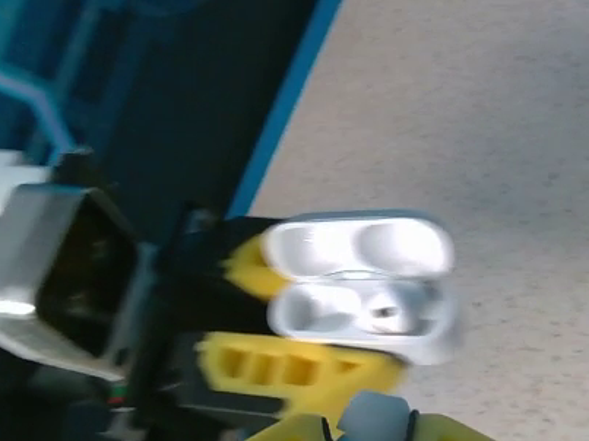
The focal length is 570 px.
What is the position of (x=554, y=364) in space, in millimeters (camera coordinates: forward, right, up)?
(335, 161, -89)

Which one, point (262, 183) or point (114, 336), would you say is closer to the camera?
point (114, 336)

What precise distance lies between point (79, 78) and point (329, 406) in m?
0.605

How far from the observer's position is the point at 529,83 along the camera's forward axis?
42.1 cm

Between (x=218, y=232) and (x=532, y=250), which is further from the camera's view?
(x=532, y=250)

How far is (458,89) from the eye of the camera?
1.587 feet

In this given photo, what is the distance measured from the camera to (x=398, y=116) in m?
0.542

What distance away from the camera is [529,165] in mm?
397

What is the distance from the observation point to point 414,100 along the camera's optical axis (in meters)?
0.529

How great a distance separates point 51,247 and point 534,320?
30.0 centimetres

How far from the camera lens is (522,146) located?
0.408 meters

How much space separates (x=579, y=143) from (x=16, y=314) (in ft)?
1.141

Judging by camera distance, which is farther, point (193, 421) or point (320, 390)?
point (193, 421)

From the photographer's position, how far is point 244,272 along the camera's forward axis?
0.672 feet

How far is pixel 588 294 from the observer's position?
331 mm

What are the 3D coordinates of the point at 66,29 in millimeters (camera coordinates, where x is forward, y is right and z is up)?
(658, -246, 207)

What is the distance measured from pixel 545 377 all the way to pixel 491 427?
0.167ft

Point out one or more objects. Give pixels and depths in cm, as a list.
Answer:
- case (361, 289): 17.2 cm
